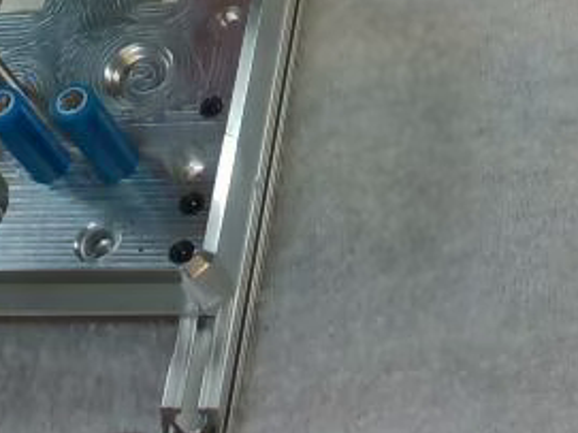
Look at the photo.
**Between pixel (436, 11) and the cylinders seen at (101, 137), what's closest to the camera?**
the cylinders seen at (101, 137)

**Camera-to-pixel (374, 50) range, in cm? A rough figure will do.**
about 60 centimeters

**camera to the fixture seen at (173, 7) distance pls
In cm, please. A rough figure will do.**
about 57 centimeters

**Could you tell me how far apart the cylinders seen at (101, 137) and the fixture seen at (173, 7) really are, in cm? A rough figure will do.**
about 9 centimeters

**From pixel (436, 11), how far is pixel (508, 254), in cm? A rough figure will do.**
about 13 centimeters

**Find the distance between pixel (188, 97) and pixel (137, 77). In cm, please. A rough figure will do.**
about 3 centimeters

**What distance separates pixel (188, 97) from the camera, in cm? A rough figure will do.**
about 55 centimeters

**Pixel (137, 77) — depth, in cm? A rough figure will do.**
about 56 centimeters

